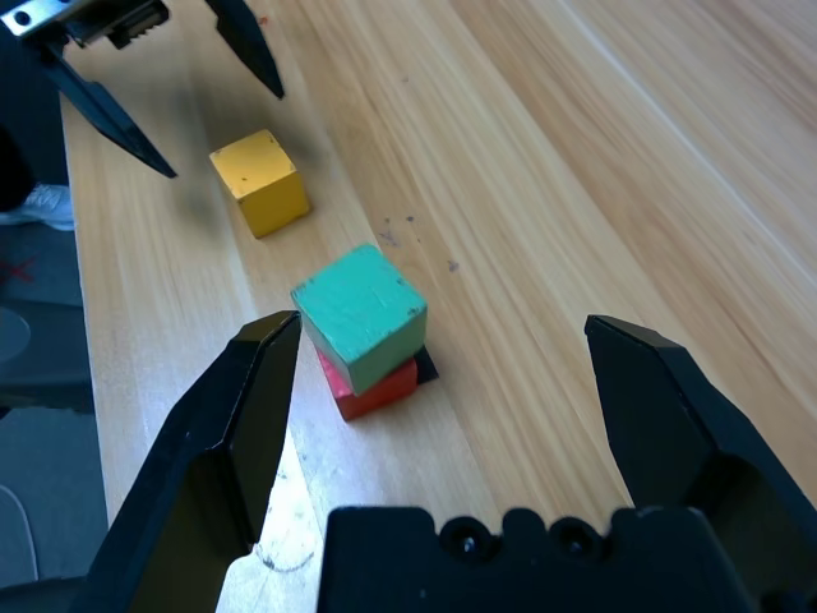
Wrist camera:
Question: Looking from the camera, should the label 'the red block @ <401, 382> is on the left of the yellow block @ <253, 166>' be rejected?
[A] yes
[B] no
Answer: A

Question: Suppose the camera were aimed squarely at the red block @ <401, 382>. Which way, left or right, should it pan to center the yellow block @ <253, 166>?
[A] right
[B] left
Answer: B

